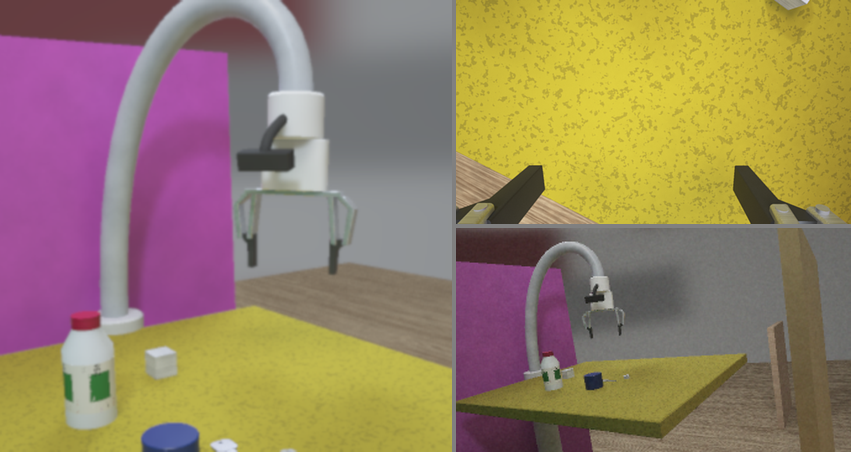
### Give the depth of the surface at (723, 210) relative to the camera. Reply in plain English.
Roughly 0.273 metres.

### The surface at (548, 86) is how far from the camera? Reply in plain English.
The surface at (548, 86) sits about 0.241 metres away.

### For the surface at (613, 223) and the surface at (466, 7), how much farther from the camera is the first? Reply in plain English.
Looks like 0.048 metres.

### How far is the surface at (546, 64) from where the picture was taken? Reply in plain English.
It's 0.237 metres away.

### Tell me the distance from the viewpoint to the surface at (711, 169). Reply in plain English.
About 0.263 metres from the camera.

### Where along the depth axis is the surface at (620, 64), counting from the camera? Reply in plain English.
The surface at (620, 64) sits about 0.239 metres away.

